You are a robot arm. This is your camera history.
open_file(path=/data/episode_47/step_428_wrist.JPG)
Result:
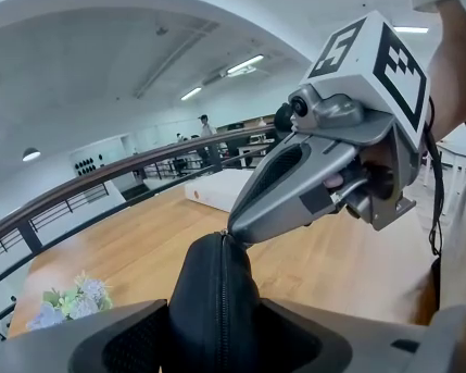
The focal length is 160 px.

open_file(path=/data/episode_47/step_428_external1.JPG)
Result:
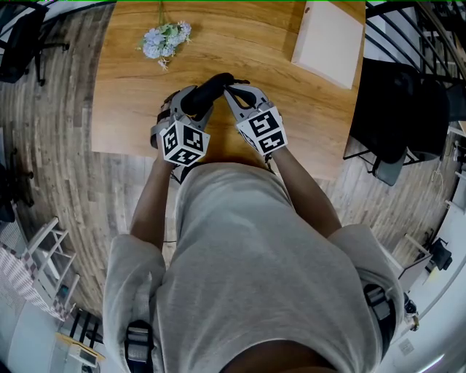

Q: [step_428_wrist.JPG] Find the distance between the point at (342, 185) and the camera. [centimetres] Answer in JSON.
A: {"answer_cm": 11.0}
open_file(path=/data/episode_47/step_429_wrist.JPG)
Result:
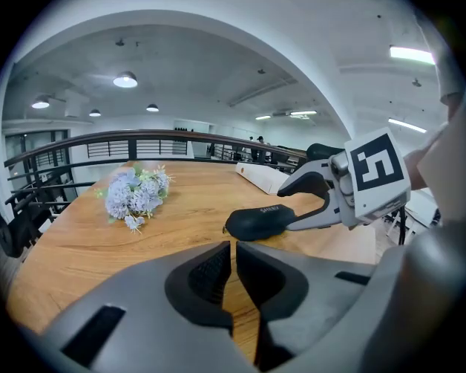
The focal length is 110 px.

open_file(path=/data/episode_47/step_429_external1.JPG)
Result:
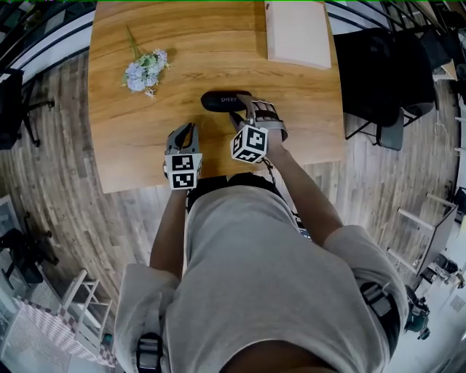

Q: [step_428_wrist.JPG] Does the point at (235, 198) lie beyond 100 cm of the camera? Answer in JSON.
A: {"answer": false}
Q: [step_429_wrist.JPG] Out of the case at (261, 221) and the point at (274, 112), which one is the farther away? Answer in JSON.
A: {"answer": "point at (274, 112)"}
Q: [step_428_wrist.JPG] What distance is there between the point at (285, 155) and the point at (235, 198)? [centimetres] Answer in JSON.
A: {"answer_cm": 30.6}
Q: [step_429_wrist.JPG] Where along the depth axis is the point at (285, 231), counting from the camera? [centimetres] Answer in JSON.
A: {"answer_cm": 24.3}
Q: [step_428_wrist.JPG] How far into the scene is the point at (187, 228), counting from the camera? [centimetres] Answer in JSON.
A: {"answer_cm": 42.6}
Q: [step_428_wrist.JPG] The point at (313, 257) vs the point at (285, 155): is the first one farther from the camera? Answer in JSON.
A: {"answer": true}
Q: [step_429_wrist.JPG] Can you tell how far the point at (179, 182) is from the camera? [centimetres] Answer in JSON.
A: {"answer_cm": 40.7}
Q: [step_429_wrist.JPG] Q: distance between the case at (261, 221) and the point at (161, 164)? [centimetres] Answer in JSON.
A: {"answer_cm": 68.2}
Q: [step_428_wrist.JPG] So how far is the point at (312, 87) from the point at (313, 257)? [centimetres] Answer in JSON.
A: {"answer_cm": 26.3}
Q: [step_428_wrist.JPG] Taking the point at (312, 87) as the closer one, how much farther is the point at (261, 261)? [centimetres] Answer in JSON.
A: {"answer_cm": 15.4}
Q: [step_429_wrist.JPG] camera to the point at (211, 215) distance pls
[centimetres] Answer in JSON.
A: {"answer_cm": 25.7}
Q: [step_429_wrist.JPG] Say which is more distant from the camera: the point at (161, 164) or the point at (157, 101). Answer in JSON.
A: {"answer": "point at (157, 101)"}
